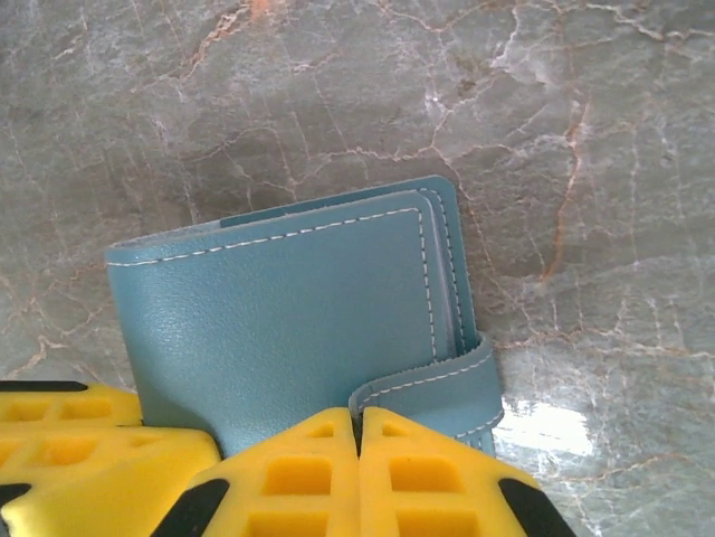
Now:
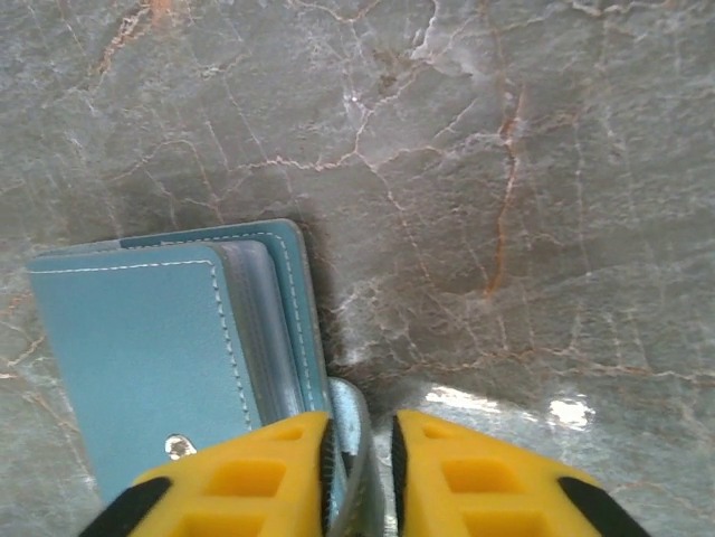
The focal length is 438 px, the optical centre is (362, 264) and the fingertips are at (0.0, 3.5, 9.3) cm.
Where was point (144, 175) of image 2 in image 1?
[225, 157]
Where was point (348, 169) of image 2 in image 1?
[423, 161]
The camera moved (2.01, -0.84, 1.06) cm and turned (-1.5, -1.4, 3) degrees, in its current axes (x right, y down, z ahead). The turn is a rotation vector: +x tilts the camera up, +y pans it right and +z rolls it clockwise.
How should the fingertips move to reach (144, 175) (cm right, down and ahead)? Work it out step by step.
In image 1: (225, 157)
Lens distortion: small
With the camera's turn undone = (225, 157) rotated by (1.5, 1.4, -3) degrees = (230, 153)
Disparity in x = 230 - 144 = 86 px
Pixels from centre = 230 - 362 = -132 px
Depth = (focal length * move right - pixels from centre * move ahead) / disparity = (438 * 2.01 - (-132) * 1.06) / 86 = (880.38 - (-139.92)) / 86 = 1020.3 / 86 = 11.9 cm
Right of the camera = (x - centre x) * depth / focal length = (144 - 362) * 11.9 / 438 = -5.9 cm
Down from the camera = (y - centre y) * depth / focal length = (175 - 264) * 11.9 / 438 = -2.4 cm
Offset = (right, down, depth) - fingertips = (-5.9, -2.4, 11.9) - (0.0, 3.5, 9.3) = (-5.9, -5.9, 2.6) cm
Between the fingers? no
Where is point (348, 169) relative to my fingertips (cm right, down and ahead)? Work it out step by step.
In image 1: (423, 161)
Lens distortion: small
With the camera's turn undone = (423, 161) rotated by (1.5, 1.4, -3) degrees = (429, 145)
Disparity in x = 429 - 348 = 81 px
Pixels from centre = 429 - 362 = 67 px
Depth = (focal length * move right - pixels from centre * move ahead) / disparity = (438 * 2.01 - 67 * 1.06) / 81 = (880.38 - 71.02) / 81 = 809.36 / 81 = 10.0 cm
Right of the camera = (x - centre x) * depth / focal length = (348 - 362) * 10.0 / 438 = -0.3 cm
Down from the camera = (y - centre y) * depth / focal length = (169 - 264) * 10.0 / 438 = -2.2 cm
Offset = (right, down, depth) - fingertips = (-0.3, -2.2, 10.0) - (0.0, 3.5, 9.3) = (-0.3, -5.7, 0.7) cm
Between the fingers? no
